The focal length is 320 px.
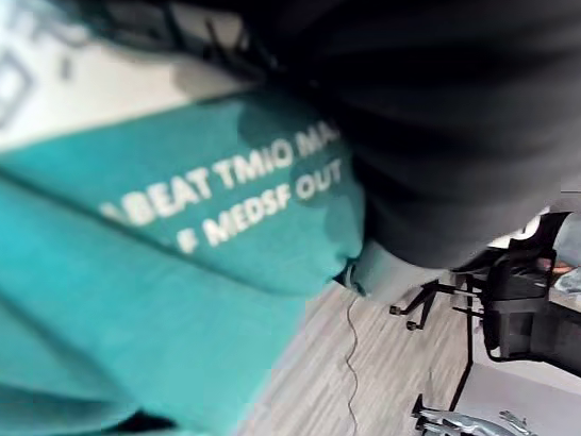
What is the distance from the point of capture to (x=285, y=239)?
66mm

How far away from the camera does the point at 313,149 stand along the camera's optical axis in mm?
64

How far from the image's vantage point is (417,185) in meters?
0.06

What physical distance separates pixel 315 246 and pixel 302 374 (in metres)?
1.26

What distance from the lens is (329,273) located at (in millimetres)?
77

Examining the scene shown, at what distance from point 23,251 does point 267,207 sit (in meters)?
0.04

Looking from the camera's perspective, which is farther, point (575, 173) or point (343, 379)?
point (343, 379)

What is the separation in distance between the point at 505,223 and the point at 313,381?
1350 mm

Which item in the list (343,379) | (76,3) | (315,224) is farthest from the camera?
(343,379)

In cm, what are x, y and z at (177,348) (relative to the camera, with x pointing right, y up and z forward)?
(-2.1, -2.4, 5.9)

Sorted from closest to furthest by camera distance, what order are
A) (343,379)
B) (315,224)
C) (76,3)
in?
1. (76,3)
2. (315,224)
3. (343,379)

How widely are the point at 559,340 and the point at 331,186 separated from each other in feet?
5.89

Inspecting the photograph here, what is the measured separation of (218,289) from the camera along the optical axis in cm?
6.0

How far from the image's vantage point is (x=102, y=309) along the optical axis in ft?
0.16

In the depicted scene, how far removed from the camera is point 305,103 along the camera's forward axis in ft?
0.20

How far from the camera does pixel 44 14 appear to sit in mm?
43

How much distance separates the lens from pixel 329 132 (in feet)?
0.21

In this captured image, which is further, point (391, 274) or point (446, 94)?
point (391, 274)

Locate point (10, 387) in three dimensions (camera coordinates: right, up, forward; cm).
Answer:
(-4.4, -2.7, 4.9)

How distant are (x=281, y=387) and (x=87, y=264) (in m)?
1.20

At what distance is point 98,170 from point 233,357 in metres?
0.04

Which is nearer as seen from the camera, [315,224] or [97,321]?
[97,321]

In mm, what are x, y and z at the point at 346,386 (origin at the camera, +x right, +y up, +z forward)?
(257, -775, 1476)
